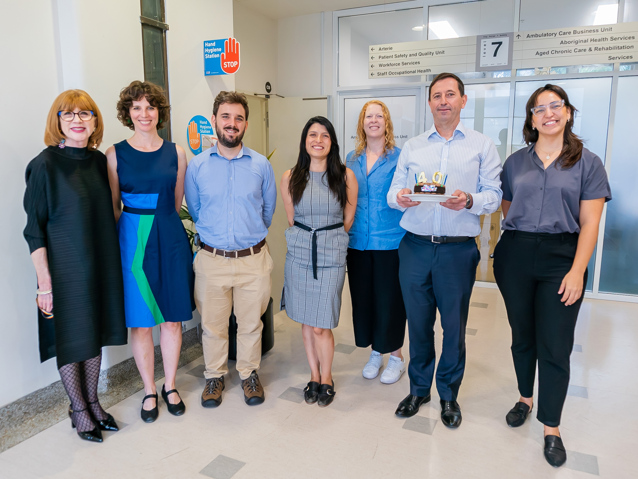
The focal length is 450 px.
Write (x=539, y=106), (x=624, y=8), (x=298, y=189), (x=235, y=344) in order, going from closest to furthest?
1. (x=539, y=106)
2. (x=298, y=189)
3. (x=235, y=344)
4. (x=624, y=8)

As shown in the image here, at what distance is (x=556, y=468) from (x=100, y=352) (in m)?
2.19

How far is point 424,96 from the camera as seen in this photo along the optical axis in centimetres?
511

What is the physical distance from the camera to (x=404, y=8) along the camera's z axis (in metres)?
5.13

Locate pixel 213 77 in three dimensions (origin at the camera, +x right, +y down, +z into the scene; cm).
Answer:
(-80, -123, 345)

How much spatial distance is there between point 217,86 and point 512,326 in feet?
8.77

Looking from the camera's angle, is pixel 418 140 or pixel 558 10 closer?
pixel 418 140

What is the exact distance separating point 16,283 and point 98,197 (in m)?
0.63

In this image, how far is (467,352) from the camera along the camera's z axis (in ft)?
10.9

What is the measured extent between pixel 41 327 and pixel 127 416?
2.21 ft

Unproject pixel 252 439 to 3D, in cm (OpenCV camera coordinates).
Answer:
(-33, 98, 223)

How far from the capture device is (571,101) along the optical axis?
4561 mm

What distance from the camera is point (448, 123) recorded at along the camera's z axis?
2.17 meters

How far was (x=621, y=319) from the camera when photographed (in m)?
4.02

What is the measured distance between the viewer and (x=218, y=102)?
2.41 metres

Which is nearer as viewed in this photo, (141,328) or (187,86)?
(141,328)

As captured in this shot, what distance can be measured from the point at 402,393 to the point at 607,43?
385 cm

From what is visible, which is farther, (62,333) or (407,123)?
(407,123)

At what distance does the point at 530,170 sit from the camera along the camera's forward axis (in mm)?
2036

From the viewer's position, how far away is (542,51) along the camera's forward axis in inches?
177

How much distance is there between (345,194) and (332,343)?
2.75ft

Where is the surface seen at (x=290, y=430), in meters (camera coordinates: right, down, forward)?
(-0.15, 0.97, 2.30)

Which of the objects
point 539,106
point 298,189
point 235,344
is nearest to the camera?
point 539,106
